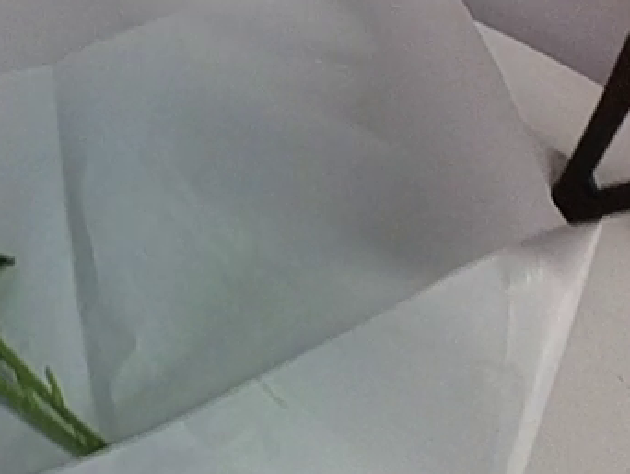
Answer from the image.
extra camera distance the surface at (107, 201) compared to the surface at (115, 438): 8 cm
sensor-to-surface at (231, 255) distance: 32 cm
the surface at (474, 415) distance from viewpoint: 23 cm
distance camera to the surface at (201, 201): 34 cm
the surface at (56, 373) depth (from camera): 25 cm
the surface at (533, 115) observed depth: 45 cm
